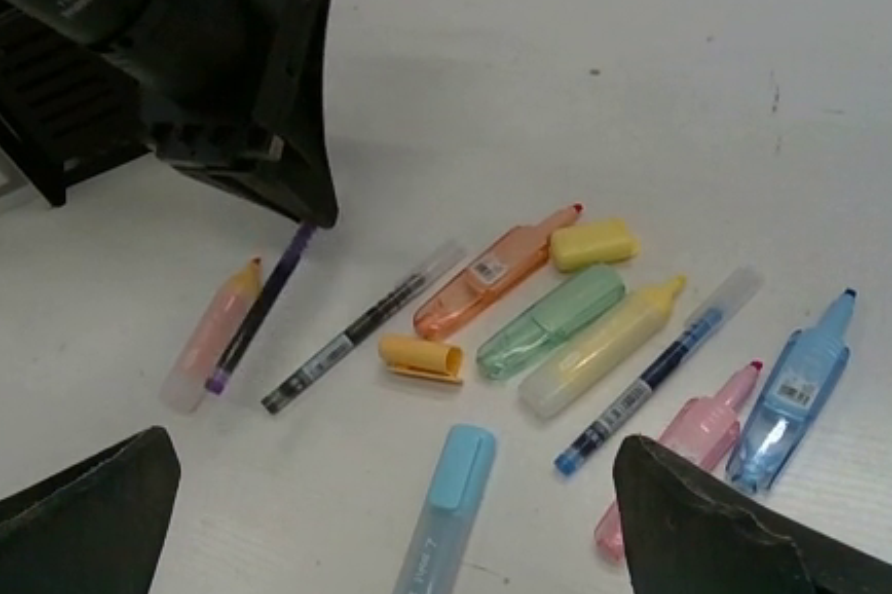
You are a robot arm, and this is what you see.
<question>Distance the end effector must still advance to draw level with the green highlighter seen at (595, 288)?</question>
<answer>about 20.7 cm</answer>
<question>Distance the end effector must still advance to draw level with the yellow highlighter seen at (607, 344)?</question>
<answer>about 17.3 cm</answer>
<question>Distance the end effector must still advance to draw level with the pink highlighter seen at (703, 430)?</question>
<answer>about 12.1 cm</answer>
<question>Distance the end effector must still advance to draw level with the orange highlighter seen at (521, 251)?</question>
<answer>about 23.9 cm</answer>
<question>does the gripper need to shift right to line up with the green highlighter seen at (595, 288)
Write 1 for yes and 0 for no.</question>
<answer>1</answer>
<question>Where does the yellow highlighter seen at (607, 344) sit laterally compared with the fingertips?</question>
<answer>9.2 cm right</answer>
